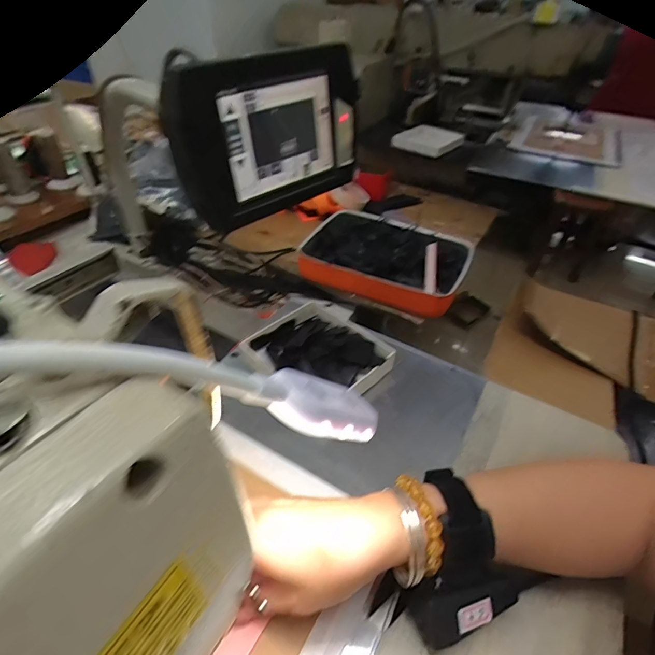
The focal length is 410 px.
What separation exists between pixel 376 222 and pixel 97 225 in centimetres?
55.2

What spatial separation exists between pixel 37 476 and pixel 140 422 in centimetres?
2.4

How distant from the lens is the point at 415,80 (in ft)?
4.023

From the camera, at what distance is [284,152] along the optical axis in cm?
37.2

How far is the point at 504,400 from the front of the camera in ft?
1.471

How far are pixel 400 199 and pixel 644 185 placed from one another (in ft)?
1.532

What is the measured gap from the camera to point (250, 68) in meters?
0.316

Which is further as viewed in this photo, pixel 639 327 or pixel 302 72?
pixel 639 327

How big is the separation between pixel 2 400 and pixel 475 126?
127.3cm

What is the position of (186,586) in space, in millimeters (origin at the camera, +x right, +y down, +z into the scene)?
(-43, 79, 127)

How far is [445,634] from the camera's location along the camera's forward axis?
265 millimetres

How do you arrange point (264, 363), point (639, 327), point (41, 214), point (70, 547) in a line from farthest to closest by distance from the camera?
point (41, 214)
point (639, 327)
point (264, 363)
point (70, 547)

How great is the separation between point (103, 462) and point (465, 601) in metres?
0.264

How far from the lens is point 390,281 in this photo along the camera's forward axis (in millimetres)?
626

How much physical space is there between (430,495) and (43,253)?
0.869 metres

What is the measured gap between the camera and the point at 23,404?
107 mm

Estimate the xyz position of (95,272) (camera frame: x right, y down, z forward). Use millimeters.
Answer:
(-292, -69, 519)

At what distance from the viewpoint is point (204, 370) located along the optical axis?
0.136m

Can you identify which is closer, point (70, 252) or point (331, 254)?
point (331, 254)

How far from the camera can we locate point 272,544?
0.257 m

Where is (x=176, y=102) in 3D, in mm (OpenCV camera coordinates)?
(-108, -161, 297)

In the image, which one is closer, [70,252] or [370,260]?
[370,260]

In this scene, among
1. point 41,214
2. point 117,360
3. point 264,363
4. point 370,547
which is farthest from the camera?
point 41,214
